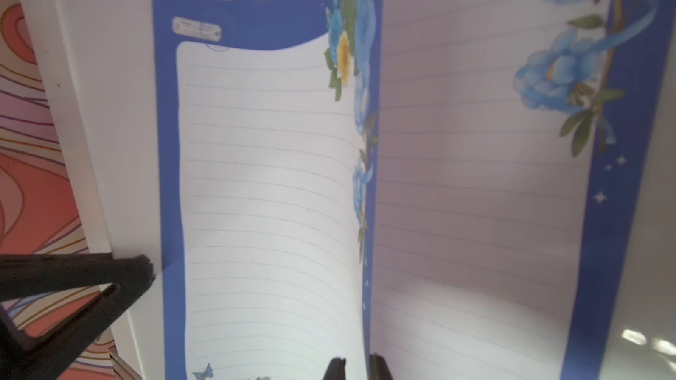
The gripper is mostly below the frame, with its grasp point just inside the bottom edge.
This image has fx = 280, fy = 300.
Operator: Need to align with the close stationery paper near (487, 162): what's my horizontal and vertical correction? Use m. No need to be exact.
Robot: right by 0.05 meters, then up by 0.06 meters
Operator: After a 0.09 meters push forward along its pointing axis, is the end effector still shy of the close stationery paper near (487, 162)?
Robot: no
